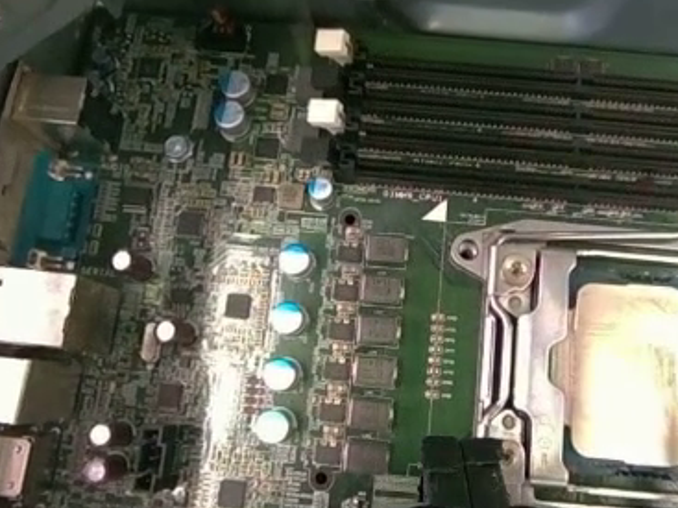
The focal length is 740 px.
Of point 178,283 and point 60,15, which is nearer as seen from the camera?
point 60,15

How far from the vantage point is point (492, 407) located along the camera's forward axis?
0.182m

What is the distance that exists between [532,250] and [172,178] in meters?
0.099

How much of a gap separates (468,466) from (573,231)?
7.6 cm

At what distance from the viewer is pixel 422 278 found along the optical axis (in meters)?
0.194

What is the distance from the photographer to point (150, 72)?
211 mm

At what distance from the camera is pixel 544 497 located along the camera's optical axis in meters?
0.179

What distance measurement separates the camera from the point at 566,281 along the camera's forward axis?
0.184 meters

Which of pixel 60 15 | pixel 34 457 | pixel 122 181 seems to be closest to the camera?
pixel 60 15

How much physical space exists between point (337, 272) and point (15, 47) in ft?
0.301

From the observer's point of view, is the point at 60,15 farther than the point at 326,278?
No

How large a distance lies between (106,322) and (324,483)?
69mm

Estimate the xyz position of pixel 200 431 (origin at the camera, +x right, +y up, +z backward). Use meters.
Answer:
(-0.034, -0.044, -0.193)

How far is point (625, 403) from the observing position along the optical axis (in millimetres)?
177

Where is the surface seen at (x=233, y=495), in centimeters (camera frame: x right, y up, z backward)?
(-2.5, -5.9, -18.9)

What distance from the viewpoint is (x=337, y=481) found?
187 millimetres

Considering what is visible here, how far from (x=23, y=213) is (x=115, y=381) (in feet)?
0.160

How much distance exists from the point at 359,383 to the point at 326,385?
0.034ft

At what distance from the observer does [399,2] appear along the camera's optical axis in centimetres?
20.0

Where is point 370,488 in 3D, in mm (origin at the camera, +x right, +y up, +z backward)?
(8, -58, -187)

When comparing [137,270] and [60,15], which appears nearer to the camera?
[60,15]

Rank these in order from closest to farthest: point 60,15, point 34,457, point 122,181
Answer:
point 60,15 → point 34,457 → point 122,181

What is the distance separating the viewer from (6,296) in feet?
0.566
